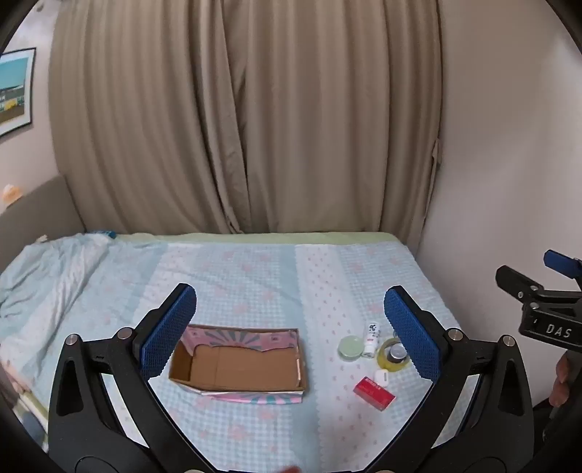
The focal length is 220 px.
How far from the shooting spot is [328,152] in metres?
0.872

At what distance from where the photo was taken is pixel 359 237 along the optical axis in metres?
1.018

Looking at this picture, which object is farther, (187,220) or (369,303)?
(187,220)

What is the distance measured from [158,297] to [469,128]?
1.376m

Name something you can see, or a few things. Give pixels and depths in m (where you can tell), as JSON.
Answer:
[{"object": "rumpled blanket", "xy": [44, 277]}, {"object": "white earbud case", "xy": [381, 376], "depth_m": 0.465}, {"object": "yellow tape roll", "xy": [393, 358], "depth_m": 0.465}, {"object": "white bottle", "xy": [372, 337], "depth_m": 0.572}, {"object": "red box", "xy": [374, 393], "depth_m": 0.385}, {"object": "bed sheet", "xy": [255, 269], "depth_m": 0.878}]

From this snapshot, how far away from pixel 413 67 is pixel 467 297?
97.9 cm

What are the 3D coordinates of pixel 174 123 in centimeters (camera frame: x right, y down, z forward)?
(-50.8, -45.4, 81.1)

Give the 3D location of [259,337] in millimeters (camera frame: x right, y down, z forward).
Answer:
(-81, 296, 536)

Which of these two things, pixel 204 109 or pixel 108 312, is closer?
pixel 108 312

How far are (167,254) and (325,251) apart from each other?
2.476ft

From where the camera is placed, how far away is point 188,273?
0.847 meters

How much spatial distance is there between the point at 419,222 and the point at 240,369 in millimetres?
997

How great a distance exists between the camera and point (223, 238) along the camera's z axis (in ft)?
3.502

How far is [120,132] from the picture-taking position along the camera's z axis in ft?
2.585

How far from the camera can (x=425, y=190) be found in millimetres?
908

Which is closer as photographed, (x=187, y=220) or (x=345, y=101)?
(x=345, y=101)

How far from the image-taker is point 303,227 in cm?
104.4

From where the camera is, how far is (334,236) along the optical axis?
1028mm
